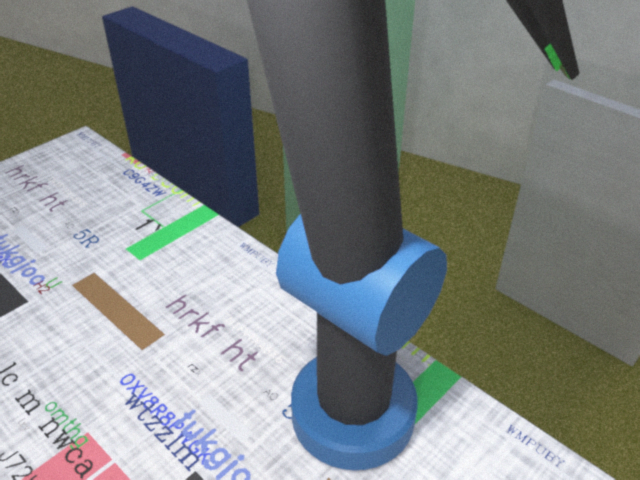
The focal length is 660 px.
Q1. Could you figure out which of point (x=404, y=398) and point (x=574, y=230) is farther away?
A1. Point (x=574, y=230).

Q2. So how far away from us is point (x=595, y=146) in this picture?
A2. 1.579 m.

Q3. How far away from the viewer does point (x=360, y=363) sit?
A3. 0.505 m.

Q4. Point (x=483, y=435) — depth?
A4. 0.591 m.

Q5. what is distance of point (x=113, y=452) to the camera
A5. 0.577 m.

